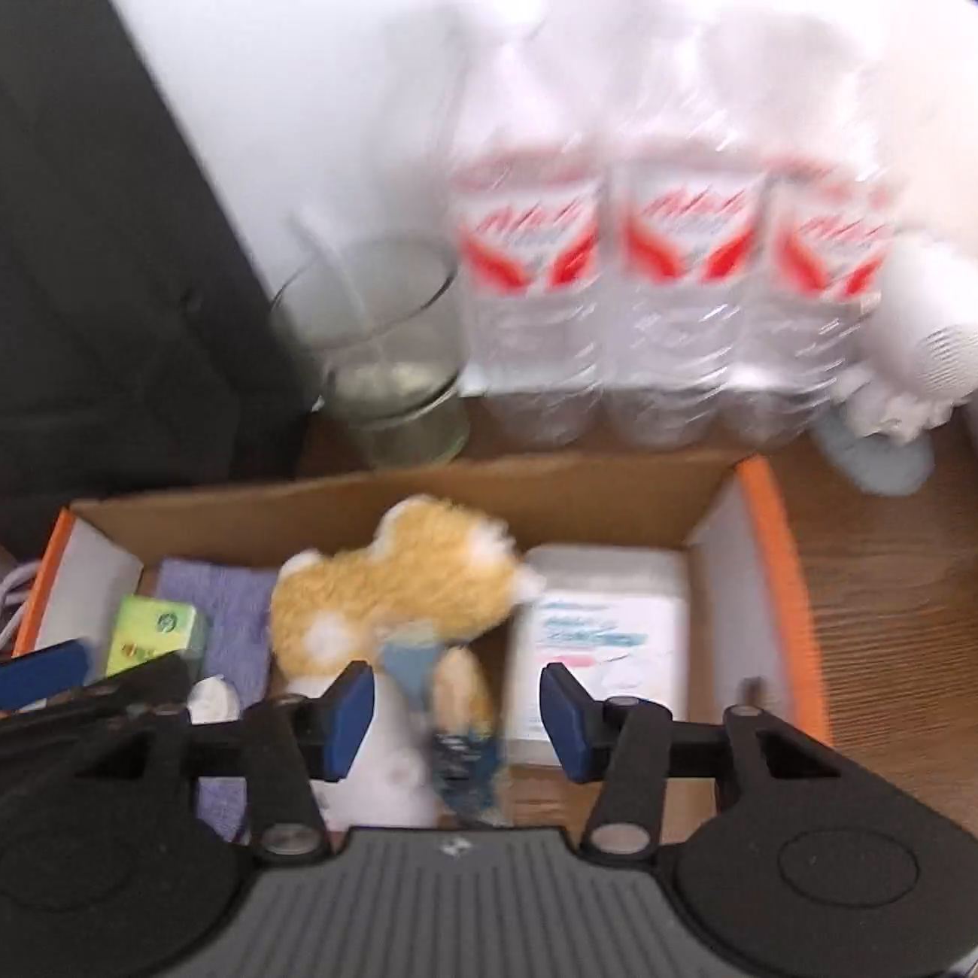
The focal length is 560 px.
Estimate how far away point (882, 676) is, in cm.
19.8
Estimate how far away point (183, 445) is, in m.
0.212
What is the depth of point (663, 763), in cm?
7.4
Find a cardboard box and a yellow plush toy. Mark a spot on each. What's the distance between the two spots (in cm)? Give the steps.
Cardboard box: pixel (713, 504), depth ≈ 21.1 cm
Yellow plush toy: pixel (441, 565), depth ≈ 19.2 cm
Gap across the image ≈ 11.2 cm
Depth gap = 21.1 - 19.2 = 1.9 cm
Total distance = √(gap across the image² + depth gap²) = √(11.2² + 1.9²) = 11.4 cm
